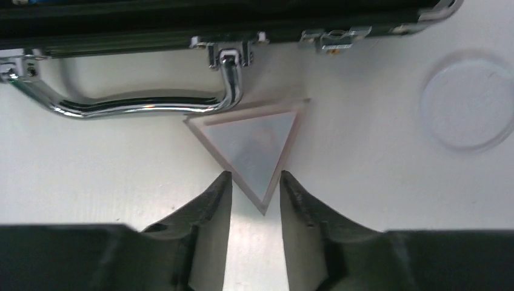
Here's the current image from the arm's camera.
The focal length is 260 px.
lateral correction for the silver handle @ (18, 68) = left
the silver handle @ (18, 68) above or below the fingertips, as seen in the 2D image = above
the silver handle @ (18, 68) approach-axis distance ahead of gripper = 0.9 inches
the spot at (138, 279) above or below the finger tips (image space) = below
